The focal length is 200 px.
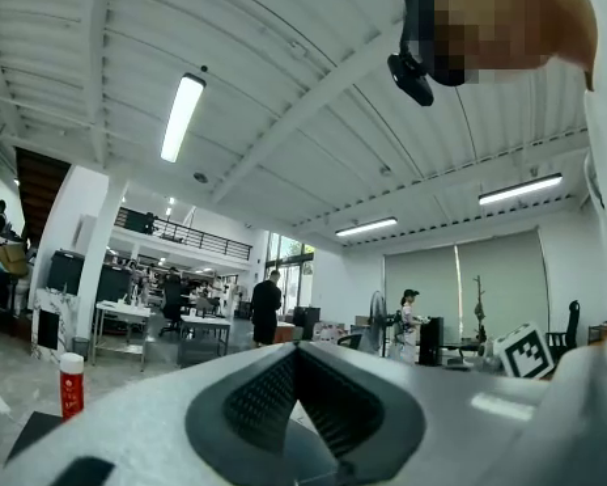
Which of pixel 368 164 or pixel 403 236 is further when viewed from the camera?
pixel 403 236

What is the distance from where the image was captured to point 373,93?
146.5 cm

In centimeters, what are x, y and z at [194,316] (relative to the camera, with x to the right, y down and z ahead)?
(-165.9, 112.0, 264.3)

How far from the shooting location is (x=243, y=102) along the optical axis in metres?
1.624

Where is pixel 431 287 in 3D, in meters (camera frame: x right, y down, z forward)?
(2.834, 0.964, 3.944)

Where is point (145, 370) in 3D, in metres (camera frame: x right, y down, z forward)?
(-2.043, 1.664, 1.847)

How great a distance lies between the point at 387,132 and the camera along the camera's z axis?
73.10 inches

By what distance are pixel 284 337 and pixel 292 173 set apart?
279.6cm

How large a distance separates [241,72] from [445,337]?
17.553ft

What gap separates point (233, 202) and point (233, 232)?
2.149 m

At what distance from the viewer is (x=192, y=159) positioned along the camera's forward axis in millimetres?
2403

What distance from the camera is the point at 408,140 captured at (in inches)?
75.67

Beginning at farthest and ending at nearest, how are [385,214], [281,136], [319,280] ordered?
[319,280] → [385,214] → [281,136]

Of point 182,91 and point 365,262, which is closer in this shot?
point 182,91

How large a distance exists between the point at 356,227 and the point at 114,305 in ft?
13.059

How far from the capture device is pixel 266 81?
1.425m

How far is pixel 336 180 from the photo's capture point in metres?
2.760

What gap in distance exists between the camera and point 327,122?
182.4 centimetres

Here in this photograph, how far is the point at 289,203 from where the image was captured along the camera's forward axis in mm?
3528

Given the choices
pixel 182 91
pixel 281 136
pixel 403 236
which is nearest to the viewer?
pixel 182 91

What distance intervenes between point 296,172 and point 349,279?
10.656 ft

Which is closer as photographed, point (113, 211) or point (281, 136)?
point (281, 136)

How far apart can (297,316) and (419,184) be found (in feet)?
12.894
